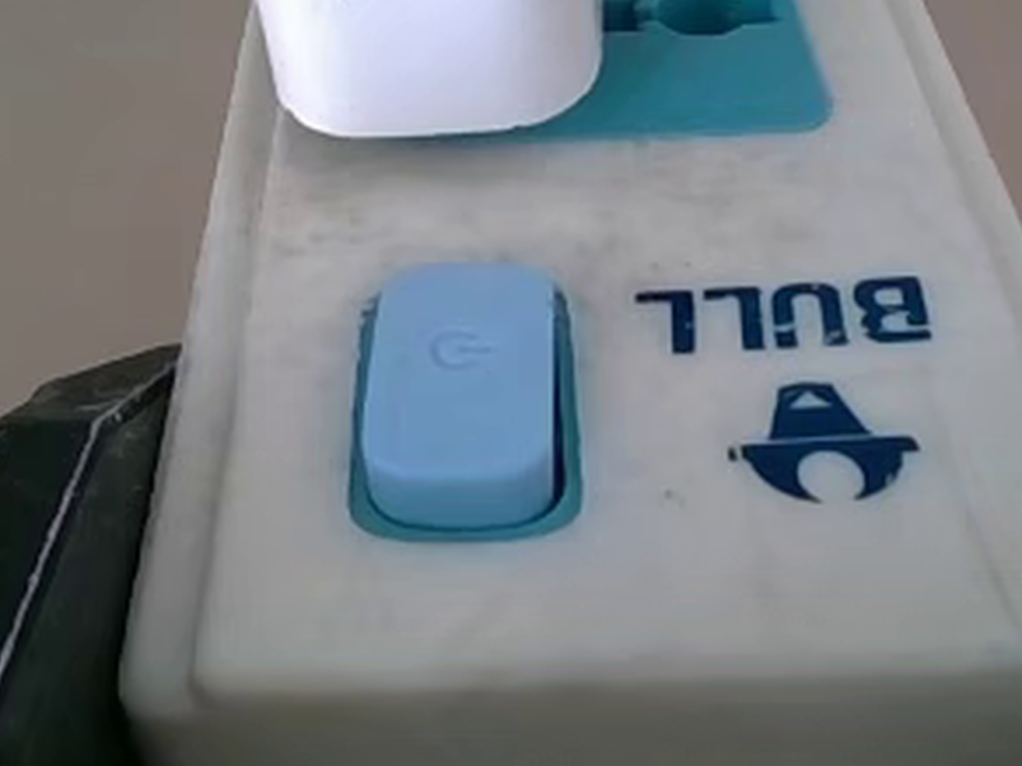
Can the hand, opened 23 millimetres, get around the pale blue switch located at (x=460, y=369)?
yes
